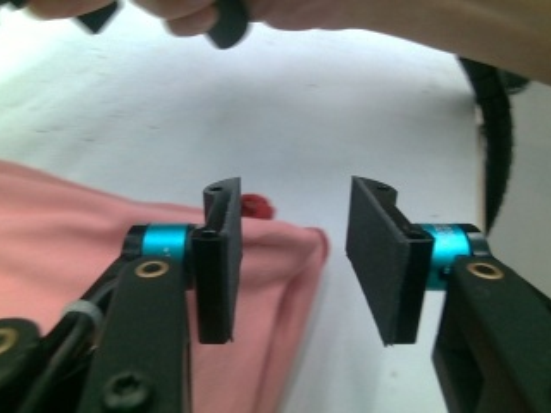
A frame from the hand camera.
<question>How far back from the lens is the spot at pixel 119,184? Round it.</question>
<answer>18 cm.</answer>
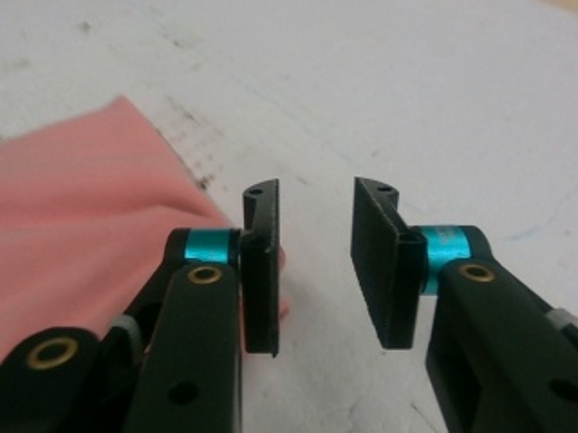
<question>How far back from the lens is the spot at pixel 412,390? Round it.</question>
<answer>13 cm.</answer>
